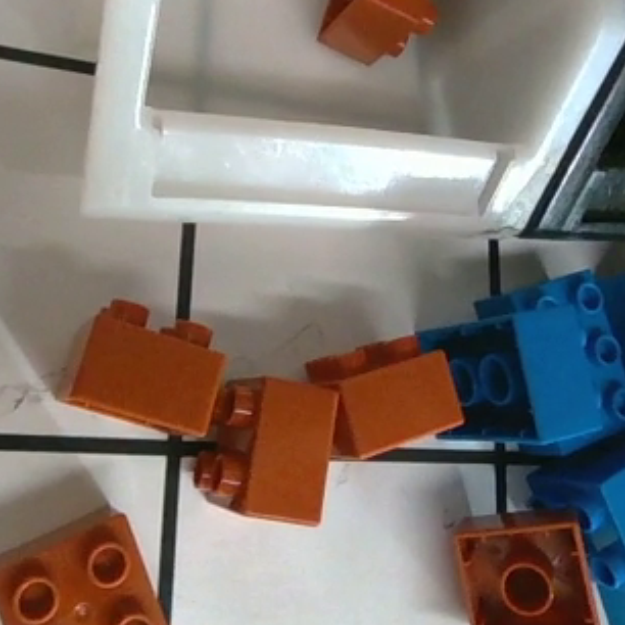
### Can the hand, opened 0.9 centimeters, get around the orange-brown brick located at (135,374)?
no

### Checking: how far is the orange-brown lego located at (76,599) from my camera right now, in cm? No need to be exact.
Depth: 17 centimeters.

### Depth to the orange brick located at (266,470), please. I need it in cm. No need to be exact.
Somewhere near 18 centimeters.

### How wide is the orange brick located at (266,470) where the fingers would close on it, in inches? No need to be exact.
Best guess: 1 inch.

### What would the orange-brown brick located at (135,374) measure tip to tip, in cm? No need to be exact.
I'd put the orange-brown brick located at (135,374) at 3 centimeters.

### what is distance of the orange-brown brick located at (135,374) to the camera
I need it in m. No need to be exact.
0.18 meters from the camera.

